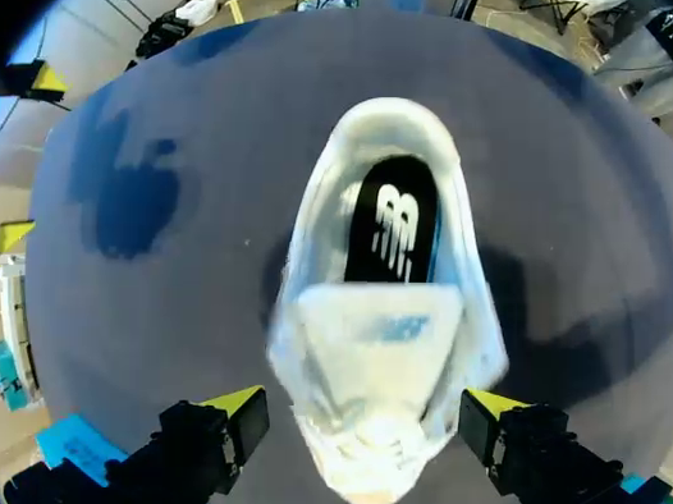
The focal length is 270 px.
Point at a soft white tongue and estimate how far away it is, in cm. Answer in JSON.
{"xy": [380, 337], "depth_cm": 11.7}
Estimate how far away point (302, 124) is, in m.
0.203
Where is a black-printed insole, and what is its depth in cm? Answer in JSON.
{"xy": [394, 224], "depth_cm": 16.6}
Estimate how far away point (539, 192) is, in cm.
20.0
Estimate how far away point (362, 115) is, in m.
0.091
